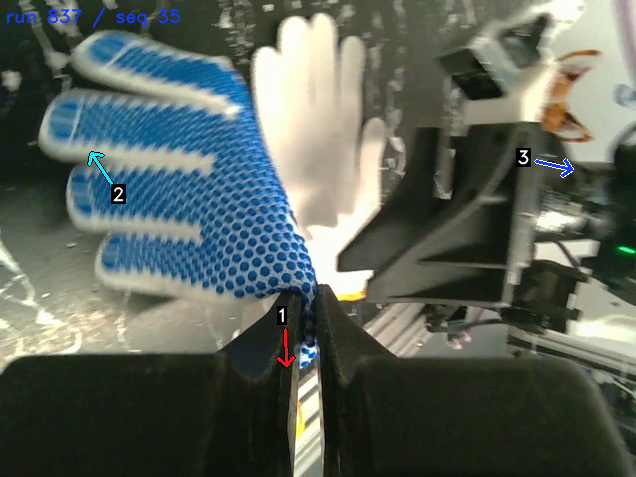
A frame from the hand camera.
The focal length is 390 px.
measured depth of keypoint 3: 24 cm
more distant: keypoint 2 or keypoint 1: Keypoint 2
